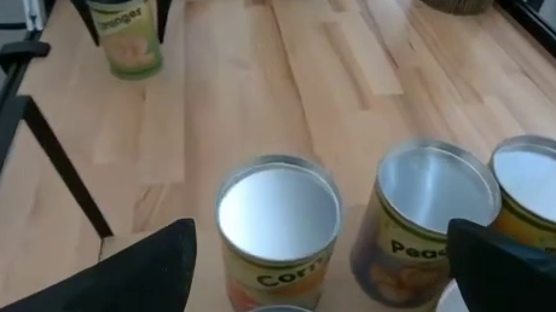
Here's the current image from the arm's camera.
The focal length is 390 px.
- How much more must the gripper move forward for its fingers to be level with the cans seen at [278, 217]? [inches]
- 3.4 in
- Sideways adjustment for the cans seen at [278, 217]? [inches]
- 0.7 in to the left
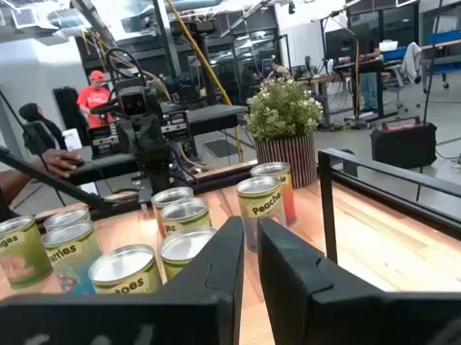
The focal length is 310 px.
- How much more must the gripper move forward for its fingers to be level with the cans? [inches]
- 10.4 in
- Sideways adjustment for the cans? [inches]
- 2.2 in to the left
